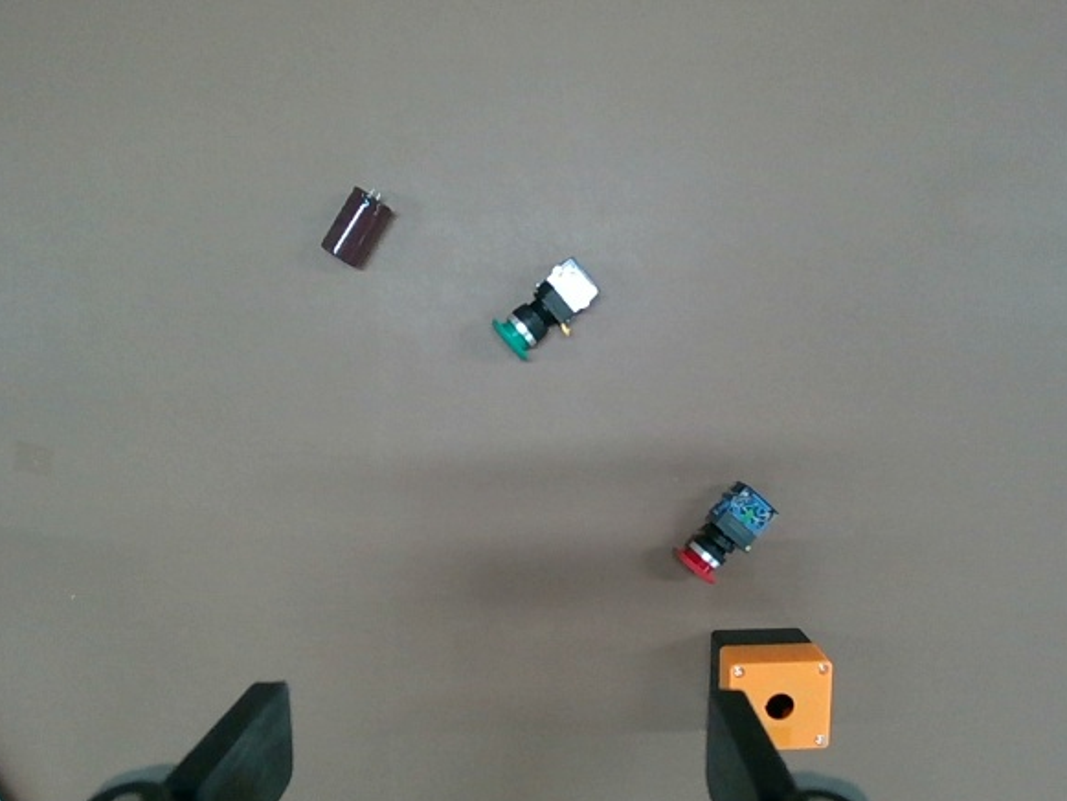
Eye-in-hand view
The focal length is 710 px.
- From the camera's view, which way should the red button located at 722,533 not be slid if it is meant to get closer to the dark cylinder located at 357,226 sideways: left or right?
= right
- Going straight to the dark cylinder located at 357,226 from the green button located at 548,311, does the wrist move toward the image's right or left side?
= left
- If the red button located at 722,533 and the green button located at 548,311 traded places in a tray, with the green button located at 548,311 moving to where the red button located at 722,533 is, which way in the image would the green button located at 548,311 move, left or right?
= right
